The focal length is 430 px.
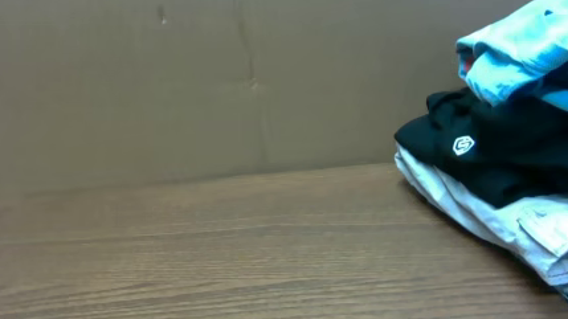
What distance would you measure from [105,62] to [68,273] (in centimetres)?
29.5

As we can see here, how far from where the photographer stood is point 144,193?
637 mm

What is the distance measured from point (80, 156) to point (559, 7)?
2.039 ft

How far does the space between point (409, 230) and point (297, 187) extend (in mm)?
178

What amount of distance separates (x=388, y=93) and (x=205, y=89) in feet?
0.805

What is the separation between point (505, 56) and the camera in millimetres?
357

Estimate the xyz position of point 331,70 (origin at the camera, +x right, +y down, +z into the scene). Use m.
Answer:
(0.060, -0.115, 0.580)

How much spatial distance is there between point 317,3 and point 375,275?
334mm

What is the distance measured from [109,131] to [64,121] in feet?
0.239

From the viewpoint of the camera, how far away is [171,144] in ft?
2.096

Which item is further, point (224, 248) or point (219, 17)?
point (219, 17)

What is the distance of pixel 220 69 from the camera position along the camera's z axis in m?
0.586

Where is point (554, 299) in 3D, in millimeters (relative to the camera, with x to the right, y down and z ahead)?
(207, 109, 348)

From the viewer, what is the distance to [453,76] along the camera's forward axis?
0.578 metres

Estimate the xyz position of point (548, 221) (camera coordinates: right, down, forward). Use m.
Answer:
(0.192, 0.046, 0.333)

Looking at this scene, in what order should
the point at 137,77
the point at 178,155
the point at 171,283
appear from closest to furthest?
the point at 171,283 < the point at 137,77 < the point at 178,155

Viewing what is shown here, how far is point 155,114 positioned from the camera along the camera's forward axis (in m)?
0.618

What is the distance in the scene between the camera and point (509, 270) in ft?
1.264

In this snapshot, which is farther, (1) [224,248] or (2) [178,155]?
(2) [178,155]

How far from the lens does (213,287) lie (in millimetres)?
407

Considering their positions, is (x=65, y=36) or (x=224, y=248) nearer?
(x=224, y=248)

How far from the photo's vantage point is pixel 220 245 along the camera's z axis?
478 mm

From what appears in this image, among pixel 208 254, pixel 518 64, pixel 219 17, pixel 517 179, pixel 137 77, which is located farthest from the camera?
pixel 137 77
